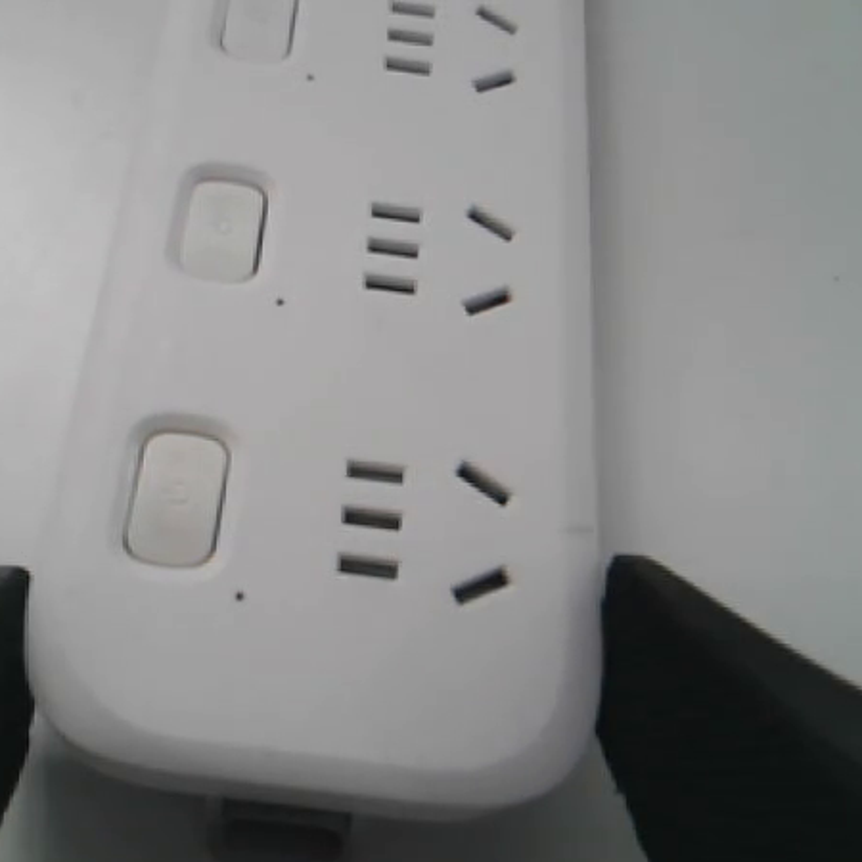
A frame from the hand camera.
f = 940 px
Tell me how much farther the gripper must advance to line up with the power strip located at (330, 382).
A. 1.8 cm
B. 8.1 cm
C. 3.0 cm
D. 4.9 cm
A.
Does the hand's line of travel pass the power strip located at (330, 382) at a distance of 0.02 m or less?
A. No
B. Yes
A.
